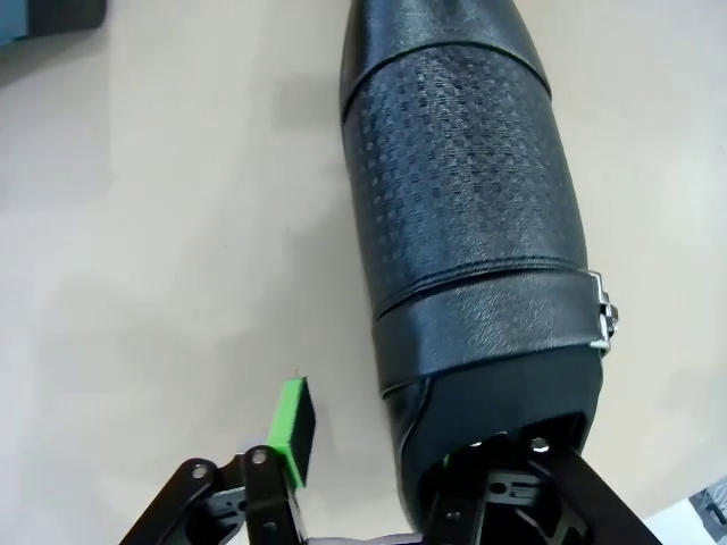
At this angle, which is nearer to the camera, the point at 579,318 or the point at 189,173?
the point at 579,318

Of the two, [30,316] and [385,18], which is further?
[30,316]

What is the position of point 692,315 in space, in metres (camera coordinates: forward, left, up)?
(0.213, -0.219, -0.024)

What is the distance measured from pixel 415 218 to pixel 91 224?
153 millimetres

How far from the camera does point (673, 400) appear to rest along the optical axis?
0.768 ft

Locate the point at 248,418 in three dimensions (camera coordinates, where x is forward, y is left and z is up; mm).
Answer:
(202, 61, -73)

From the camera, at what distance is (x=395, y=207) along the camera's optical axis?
0.12 meters

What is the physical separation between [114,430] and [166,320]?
8.8 centimetres

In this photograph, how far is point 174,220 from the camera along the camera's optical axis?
0.554 ft

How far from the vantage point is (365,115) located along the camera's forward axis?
124 millimetres

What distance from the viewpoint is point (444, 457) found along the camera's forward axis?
0.10 m

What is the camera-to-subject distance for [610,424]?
23.1cm

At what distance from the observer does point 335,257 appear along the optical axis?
0.18 m

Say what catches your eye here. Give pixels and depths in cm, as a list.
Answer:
- shoe (467, 215): 10.7 cm

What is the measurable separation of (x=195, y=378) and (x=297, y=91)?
0.475 feet

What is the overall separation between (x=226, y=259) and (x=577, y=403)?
149 millimetres

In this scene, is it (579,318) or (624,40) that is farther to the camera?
(624,40)

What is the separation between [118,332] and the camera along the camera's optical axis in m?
0.18
